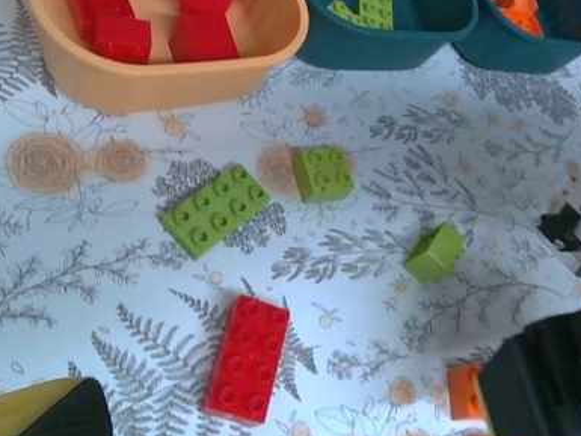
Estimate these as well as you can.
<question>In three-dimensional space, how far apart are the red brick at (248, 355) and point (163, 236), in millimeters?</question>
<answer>86 mm</answer>
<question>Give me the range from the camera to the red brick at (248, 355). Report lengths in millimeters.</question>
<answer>322 mm</answer>
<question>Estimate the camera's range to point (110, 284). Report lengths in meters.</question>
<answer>0.331 m</answer>
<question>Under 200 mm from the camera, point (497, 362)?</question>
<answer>no</answer>
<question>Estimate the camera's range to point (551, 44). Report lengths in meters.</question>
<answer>0.473 m</answer>
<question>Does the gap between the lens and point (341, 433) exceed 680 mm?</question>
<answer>no</answer>
